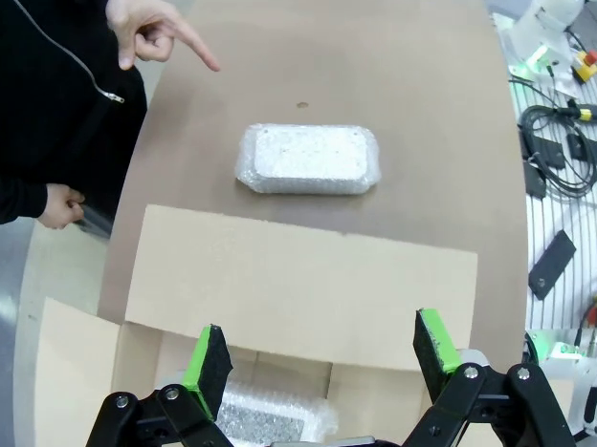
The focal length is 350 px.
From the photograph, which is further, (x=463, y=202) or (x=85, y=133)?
(x=85, y=133)

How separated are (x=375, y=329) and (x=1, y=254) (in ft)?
6.58

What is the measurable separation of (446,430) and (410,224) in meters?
0.39

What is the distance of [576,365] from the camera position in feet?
1.35

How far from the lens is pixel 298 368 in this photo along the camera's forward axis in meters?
0.39

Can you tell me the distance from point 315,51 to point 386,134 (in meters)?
0.18

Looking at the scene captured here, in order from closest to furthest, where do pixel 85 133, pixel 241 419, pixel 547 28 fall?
pixel 241 419 → pixel 85 133 → pixel 547 28

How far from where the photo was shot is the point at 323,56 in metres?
0.51

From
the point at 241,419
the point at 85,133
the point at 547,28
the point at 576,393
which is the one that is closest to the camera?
the point at 241,419

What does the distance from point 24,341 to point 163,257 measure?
162.7 cm

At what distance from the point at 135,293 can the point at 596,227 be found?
88.8 centimetres

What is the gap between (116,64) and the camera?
51.1 cm

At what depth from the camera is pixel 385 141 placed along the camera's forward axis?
0.47m

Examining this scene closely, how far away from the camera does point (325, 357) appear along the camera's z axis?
29.7cm

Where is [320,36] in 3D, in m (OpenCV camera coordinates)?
(0.036, -0.313, 0.522)

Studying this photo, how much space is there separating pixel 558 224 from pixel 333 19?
1.992 feet

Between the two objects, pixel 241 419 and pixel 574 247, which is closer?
pixel 241 419

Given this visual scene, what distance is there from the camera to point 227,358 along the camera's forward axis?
0.13 m

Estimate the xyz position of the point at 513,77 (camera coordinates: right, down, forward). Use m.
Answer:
(0.522, -0.357, 0.676)

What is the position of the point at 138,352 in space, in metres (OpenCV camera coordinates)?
(-0.180, 0.145, 0.341)

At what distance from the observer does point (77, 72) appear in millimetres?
424

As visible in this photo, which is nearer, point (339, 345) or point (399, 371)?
point (339, 345)

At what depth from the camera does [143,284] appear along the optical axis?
31.4 cm
